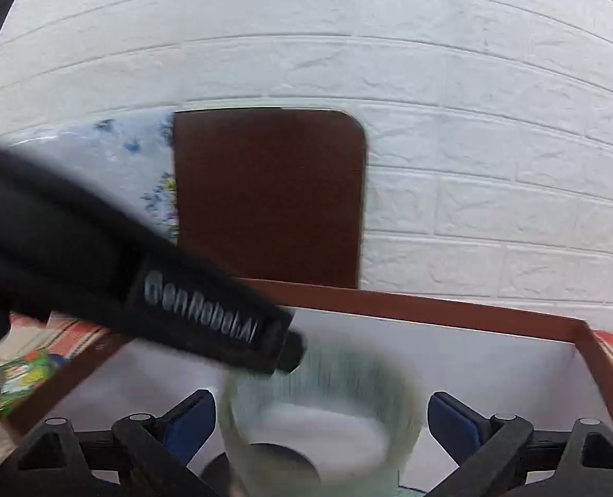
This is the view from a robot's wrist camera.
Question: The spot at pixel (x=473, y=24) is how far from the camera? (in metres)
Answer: 0.36 metres from the camera.

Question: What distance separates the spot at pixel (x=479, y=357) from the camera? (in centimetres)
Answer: Somewhere near 22 centimetres.

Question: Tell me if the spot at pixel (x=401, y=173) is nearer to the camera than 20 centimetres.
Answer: no

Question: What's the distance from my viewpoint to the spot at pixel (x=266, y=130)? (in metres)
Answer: Roughly 0.39 metres.

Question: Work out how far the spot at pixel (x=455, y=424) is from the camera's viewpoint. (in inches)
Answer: Looks like 4 inches.

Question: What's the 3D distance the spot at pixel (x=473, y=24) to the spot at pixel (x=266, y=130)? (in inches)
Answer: Just about 10 inches.

